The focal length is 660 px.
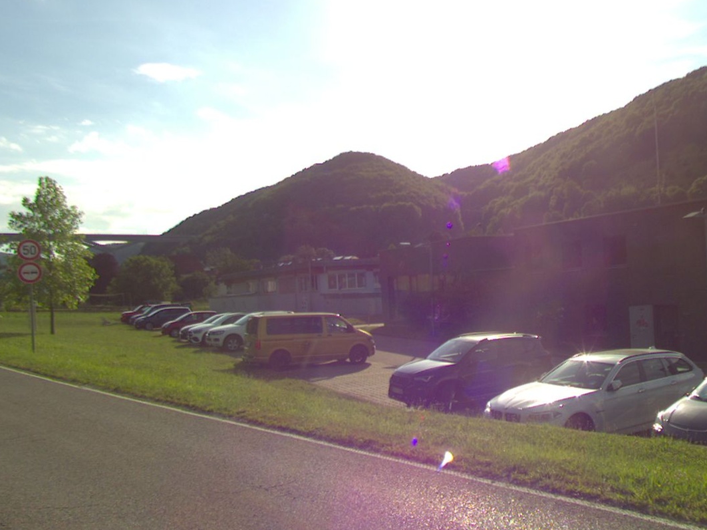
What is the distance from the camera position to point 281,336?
23729mm

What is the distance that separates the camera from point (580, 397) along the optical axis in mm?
10536

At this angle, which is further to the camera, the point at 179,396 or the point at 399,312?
the point at 399,312

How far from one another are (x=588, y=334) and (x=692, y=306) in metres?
5.44

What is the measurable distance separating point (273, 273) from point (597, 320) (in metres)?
45.3

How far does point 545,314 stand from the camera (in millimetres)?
27008

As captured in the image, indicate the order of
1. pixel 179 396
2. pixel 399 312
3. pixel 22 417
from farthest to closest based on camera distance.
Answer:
pixel 399 312
pixel 179 396
pixel 22 417

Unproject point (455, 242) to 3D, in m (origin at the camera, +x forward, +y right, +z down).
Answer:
(36.42, 5.74, -1.22)

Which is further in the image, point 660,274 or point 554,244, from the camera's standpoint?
point 554,244

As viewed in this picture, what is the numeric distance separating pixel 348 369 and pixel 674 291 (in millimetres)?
12294

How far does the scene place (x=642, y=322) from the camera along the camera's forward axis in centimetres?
2386

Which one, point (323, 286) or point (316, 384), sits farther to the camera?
point (323, 286)

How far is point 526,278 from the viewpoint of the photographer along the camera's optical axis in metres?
30.8

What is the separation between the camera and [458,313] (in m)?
32.7

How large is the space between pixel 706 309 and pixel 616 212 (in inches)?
213

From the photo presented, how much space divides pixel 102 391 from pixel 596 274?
2103cm

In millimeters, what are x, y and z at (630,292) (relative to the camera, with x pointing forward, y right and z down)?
(25049, 10917, 1026)

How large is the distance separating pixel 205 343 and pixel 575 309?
17123mm

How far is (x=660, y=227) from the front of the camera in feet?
77.6

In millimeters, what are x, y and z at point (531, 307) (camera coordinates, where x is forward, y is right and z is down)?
(30654, 8450, 1954)

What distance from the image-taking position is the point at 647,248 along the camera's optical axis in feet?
79.6

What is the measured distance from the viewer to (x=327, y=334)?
956 inches

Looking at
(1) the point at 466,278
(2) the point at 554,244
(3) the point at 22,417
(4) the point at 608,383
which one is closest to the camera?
(3) the point at 22,417
